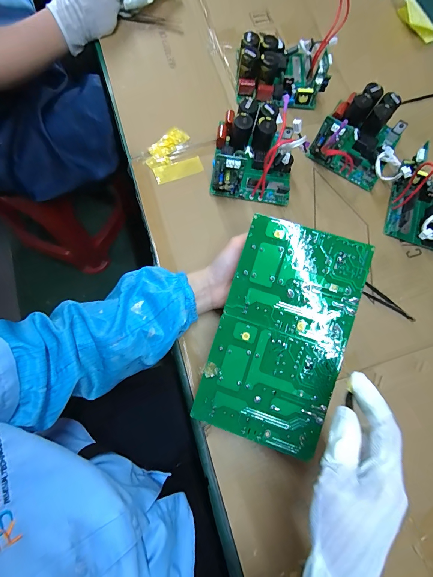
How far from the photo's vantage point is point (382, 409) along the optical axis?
0.776 ft

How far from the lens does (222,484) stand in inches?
13.53

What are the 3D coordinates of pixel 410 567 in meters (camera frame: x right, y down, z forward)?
(0.223, 0.321, 0.335)

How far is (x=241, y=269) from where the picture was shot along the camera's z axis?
335 mm

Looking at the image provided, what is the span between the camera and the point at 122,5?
19.92 inches

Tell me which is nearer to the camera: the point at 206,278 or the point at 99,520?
the point at 99,520

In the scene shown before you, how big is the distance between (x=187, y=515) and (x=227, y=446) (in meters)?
0.192

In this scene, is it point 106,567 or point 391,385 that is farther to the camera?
point 391,385

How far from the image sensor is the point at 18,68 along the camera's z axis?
47.0cm

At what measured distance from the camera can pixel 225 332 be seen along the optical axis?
1.082ft

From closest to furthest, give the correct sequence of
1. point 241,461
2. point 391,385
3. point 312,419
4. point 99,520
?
point 99,520 → point 312,419 → point 241,461 → point 391,385

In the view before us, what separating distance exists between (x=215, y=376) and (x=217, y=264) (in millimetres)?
132

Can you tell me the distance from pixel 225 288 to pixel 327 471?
0.205m

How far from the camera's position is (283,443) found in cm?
31.3

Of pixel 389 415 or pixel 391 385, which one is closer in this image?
pixel 389 415

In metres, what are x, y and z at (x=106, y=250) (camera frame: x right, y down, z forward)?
(-0.416, -0.146, 1.106)

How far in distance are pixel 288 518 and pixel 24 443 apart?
0.289 metres

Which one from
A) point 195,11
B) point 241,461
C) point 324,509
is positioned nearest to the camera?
point 324,509

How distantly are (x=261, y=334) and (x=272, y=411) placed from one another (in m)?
0.084

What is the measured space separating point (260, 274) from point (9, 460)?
0.278 metres

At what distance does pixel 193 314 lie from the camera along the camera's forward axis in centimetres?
36.3

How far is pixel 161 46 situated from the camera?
0.533 meters

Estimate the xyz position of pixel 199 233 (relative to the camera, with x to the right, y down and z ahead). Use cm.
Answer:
(-3.3, -10.8, 58.0)
